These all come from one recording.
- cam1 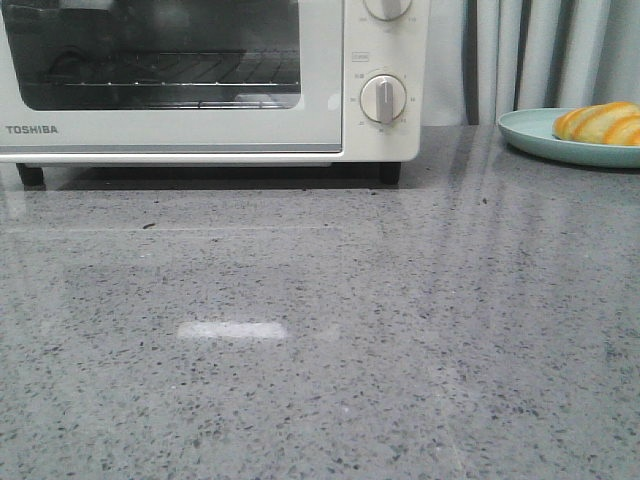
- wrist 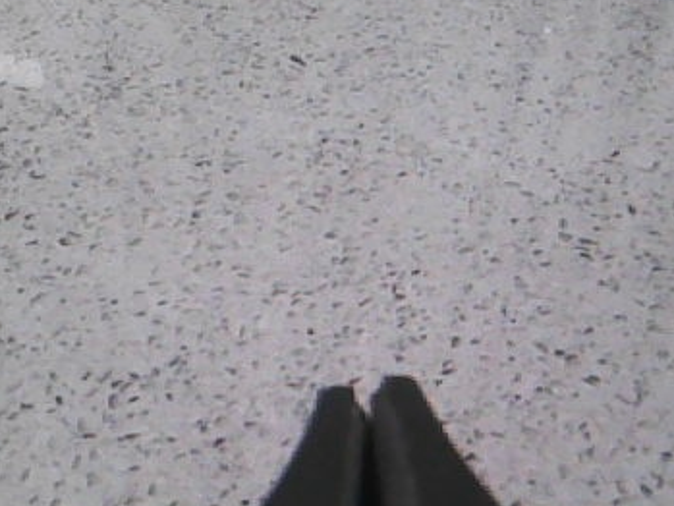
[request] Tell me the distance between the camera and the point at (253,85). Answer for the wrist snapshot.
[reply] 25.0cm
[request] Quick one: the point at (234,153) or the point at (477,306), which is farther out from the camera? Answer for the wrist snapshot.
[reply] the point at (234,153)
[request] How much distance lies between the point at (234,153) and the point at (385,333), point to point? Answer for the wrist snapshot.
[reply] 6.8cm
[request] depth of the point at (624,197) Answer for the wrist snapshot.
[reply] 21.5cm
